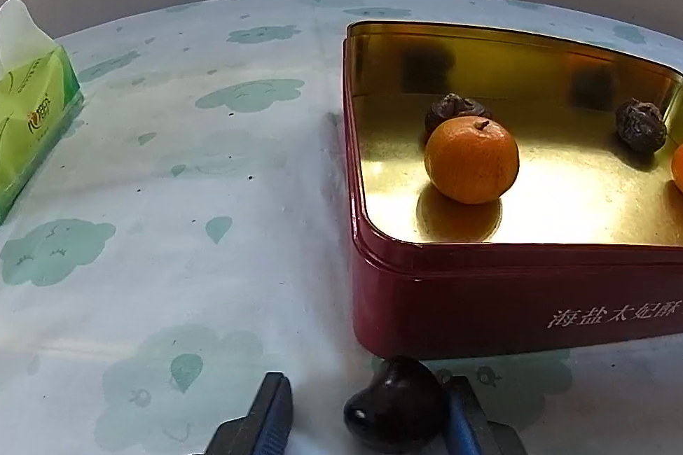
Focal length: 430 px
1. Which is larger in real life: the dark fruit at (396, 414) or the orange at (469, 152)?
the orange
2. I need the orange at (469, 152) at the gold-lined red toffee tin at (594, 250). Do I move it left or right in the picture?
right
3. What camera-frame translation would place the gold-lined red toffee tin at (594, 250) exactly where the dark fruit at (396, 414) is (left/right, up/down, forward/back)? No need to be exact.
5cm left, then 4cm down, then 0cm forward
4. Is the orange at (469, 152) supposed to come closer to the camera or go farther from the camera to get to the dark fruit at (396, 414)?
closer
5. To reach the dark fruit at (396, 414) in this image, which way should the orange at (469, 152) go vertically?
down
